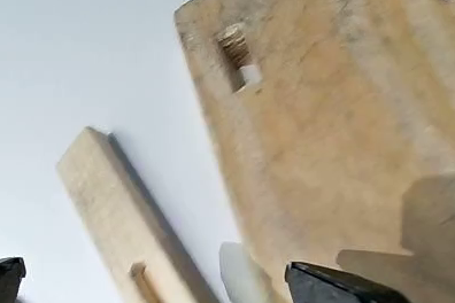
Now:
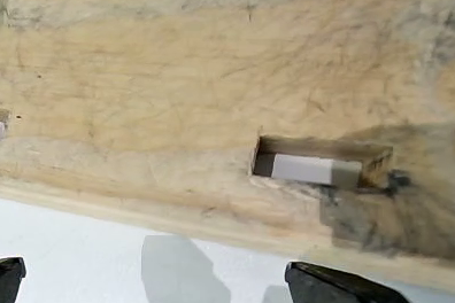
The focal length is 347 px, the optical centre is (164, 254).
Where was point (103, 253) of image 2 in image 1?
hidden
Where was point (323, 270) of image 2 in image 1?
on the gripper
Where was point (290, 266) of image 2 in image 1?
on the gripper
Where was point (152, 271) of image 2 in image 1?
out of view
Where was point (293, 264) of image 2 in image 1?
on the gripper
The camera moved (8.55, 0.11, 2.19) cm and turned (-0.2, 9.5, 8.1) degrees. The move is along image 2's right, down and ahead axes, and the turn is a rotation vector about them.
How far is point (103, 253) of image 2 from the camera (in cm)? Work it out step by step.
In image 1: hidden, so can't triangulate
Estimated depth ≈ 14.8 cm
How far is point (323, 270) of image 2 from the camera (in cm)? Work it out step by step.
In image 1: it moves with the camera, so can't triangulate
Estimated depth ≈ 8.5 cm
